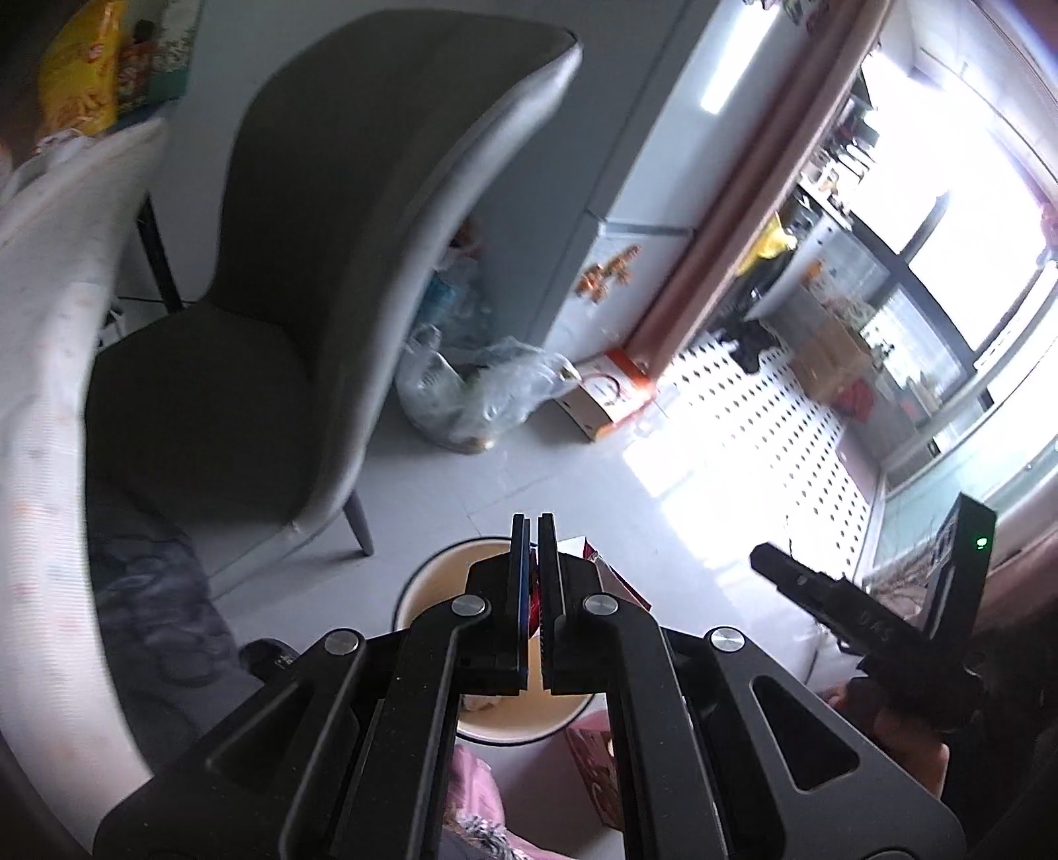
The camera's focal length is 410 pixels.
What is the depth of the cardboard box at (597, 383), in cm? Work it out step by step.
Real size ≈ 21.2 cm
Endpoints: (580, 364), (629, 419)
Apparent size = sqrt((629 - 580)^2 + (419 - 364)^2) = 74 px
Distance from the camera = focal length * real size / apparent size = 410 * 21.2 / 74 = 117.5 cm
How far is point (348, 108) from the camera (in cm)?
29.5
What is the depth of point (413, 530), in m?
0.825
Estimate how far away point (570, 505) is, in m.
0.998
